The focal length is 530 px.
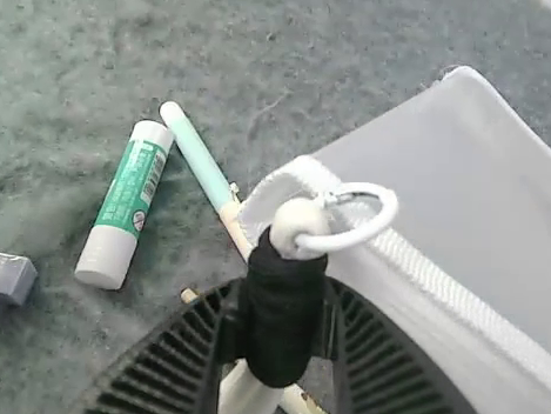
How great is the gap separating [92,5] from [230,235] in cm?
19.3

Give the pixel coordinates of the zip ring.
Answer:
[356, 211]

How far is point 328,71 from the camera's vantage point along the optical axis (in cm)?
34.8

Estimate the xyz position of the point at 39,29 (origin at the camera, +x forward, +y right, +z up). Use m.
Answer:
(0.325, -0.141, 0.106)

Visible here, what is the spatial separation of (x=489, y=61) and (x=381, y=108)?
11.1cm

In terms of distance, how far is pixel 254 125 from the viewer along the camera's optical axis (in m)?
0.313

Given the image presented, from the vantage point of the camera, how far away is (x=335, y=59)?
1.165 ft

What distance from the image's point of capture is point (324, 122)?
1.061 ft

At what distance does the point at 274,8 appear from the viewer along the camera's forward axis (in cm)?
37.2

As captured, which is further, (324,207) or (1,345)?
(1,345)

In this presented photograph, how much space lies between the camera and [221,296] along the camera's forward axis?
0.391 ft

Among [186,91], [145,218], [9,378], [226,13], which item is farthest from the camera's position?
[226,13]

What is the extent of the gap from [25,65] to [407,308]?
0.864 ft

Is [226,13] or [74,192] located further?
[226,13]

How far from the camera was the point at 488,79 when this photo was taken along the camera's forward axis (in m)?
0.372

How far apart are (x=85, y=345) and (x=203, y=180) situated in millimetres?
92

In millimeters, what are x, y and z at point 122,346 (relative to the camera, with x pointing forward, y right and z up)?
(227, -63, -57)

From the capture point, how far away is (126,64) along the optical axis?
0.322m
